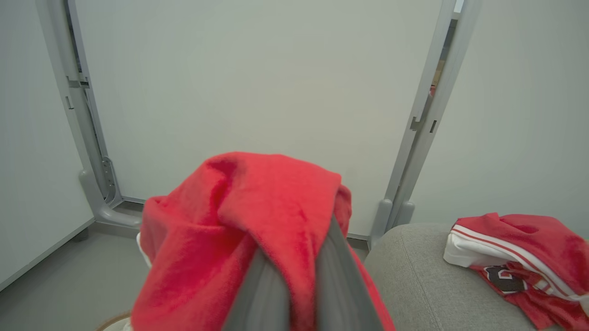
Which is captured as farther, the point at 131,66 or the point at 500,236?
the point at 131,66

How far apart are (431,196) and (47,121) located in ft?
3.725

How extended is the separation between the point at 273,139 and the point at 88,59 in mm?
629

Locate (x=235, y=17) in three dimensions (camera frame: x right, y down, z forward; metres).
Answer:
(-0.153, -0.423, 0.561)

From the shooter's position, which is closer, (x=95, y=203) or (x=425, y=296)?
(x=425, y=296)

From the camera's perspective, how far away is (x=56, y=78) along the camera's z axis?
0.571 m

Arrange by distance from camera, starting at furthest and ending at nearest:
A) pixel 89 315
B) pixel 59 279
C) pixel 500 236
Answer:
pixel 59 279
pixel 89 315
pixel 500 236

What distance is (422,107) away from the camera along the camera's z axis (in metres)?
0.606

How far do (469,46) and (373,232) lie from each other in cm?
58.9

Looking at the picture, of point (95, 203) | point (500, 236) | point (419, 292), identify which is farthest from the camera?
point (95, 203)

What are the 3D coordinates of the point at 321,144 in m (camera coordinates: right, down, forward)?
(0.079, -0.118, 0.685)

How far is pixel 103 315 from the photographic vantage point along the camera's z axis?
21.94 inches

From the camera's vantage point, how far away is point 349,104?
2.051 ft

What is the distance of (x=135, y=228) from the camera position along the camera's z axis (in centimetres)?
75.3

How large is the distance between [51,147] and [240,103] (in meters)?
0.539

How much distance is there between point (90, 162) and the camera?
2.341 ft

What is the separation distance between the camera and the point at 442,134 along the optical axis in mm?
626

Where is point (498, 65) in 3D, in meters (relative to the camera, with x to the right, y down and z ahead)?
(0.502, -0.289, 0.529)

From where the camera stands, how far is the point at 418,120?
62.1cm

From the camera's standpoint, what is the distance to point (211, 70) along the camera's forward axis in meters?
0.632

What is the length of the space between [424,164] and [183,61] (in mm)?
769

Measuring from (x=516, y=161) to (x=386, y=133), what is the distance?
38.8cm
